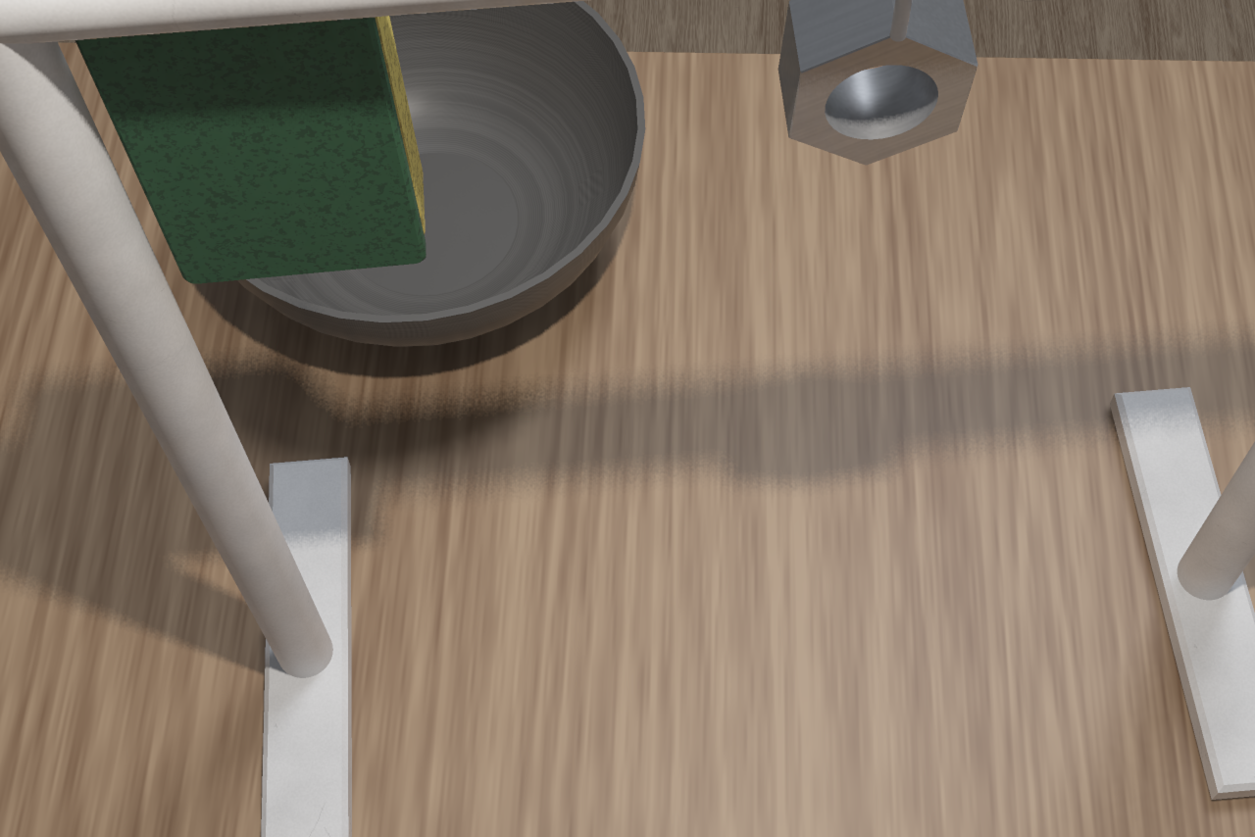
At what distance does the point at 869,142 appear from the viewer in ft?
1.262

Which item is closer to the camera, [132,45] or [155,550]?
[132,45]

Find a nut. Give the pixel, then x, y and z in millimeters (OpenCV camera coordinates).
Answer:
(879, 95), at (58, -74, 390)

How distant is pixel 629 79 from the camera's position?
673mm

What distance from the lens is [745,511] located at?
2.145 feet

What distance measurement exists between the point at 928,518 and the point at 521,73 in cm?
25.8

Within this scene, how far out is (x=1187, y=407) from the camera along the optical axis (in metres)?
0.658

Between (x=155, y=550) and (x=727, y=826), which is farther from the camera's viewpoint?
(x=155, y=550)

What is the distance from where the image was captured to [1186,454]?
0.648 meters

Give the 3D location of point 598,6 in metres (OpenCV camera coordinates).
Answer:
(-0.030, -0.427, 1.763)

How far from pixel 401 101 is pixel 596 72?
329 millimetres

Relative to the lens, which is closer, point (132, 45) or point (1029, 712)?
point (132, 45)

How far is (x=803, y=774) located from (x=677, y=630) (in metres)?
0.070

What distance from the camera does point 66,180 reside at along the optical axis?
35.9 centimetres

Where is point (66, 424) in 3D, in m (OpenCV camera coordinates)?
(-0.224, 0.003, 0.679)

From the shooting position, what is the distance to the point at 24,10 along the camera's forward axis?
315 mm

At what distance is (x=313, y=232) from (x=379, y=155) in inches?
1.28

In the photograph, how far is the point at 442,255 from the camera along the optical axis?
0.711 meters
